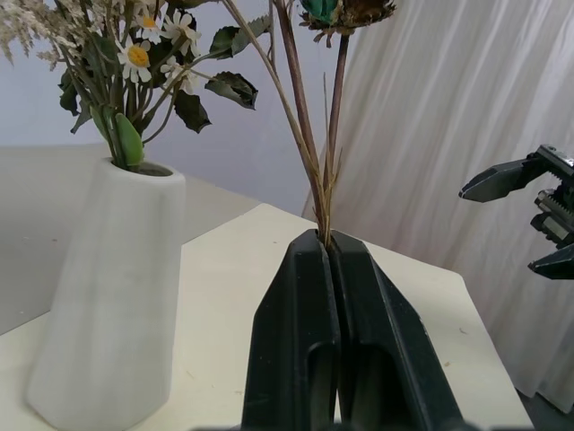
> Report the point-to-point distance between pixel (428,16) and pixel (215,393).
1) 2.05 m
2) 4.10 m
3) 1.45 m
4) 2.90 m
3
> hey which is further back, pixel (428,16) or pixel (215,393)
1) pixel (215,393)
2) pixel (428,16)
2
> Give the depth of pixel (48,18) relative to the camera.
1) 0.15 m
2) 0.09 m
1
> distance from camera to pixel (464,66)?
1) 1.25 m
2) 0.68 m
1
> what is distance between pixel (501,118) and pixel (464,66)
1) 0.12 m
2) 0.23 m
2
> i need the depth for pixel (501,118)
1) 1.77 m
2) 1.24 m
2
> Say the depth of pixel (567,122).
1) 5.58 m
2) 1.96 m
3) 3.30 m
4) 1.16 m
4
